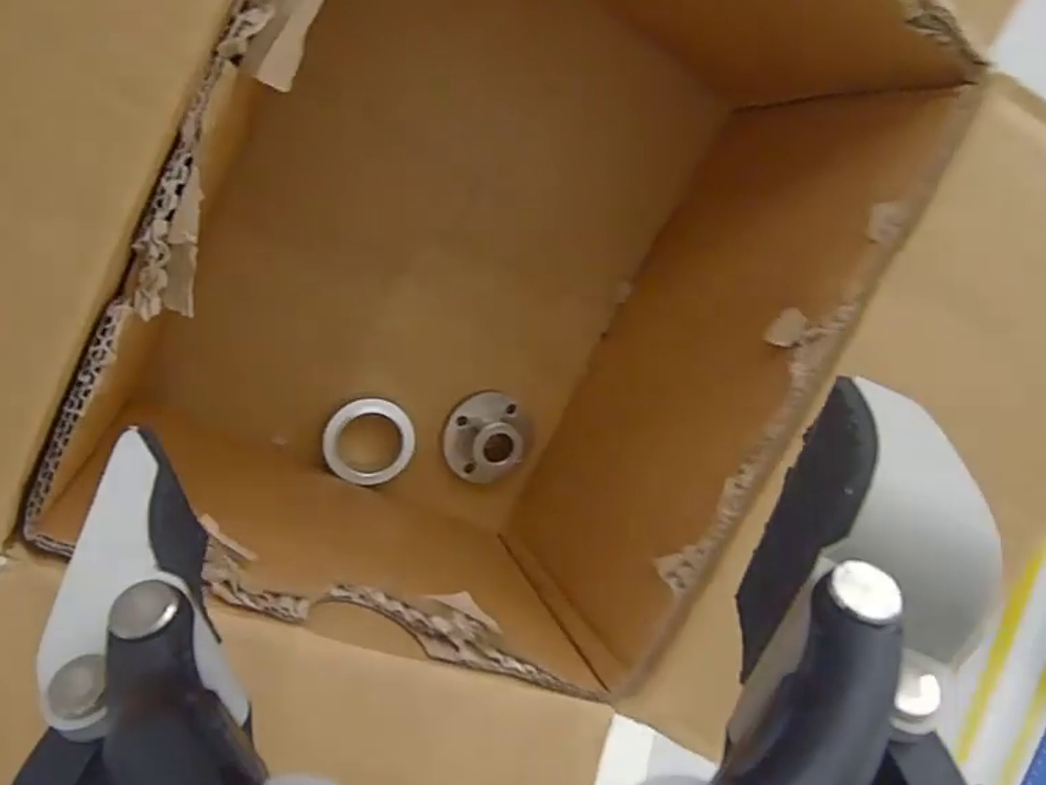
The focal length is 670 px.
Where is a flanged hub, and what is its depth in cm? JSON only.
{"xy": [490, 438], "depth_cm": 38.2}
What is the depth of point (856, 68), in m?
0.27
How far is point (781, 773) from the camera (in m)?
0.06
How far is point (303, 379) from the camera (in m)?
0.35
